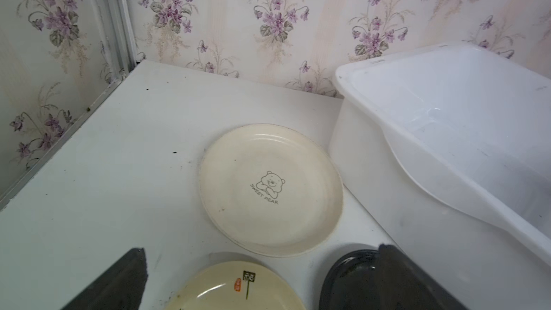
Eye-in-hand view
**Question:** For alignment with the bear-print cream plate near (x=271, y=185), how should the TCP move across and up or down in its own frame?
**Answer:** Go 1.5 centimetres to the right and 14.2 centimetres down.

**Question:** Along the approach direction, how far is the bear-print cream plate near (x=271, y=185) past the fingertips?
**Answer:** 21.2 centimetres ahead.

